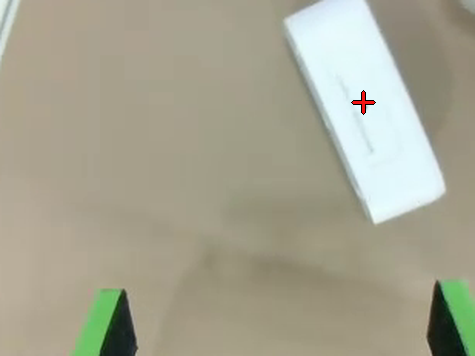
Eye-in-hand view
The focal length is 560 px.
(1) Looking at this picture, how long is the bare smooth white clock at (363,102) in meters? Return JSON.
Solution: {"value_m": 0.133}
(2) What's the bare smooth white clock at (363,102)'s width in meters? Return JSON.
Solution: {"value_m": 0.051}
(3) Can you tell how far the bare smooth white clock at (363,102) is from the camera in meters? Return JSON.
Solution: {"value_m": 0.313}
